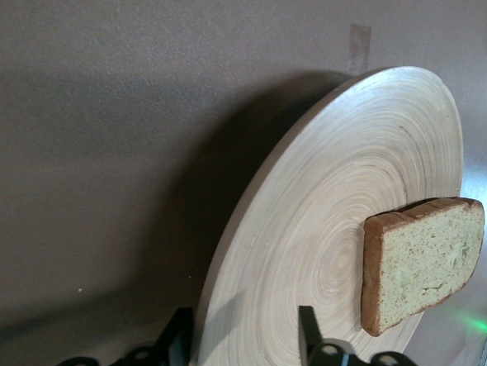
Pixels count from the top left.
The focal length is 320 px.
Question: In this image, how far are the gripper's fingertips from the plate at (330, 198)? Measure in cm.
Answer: 10

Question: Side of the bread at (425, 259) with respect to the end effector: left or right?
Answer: right

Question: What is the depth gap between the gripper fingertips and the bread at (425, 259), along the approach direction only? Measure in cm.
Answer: 13

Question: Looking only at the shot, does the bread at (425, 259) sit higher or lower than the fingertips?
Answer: higher

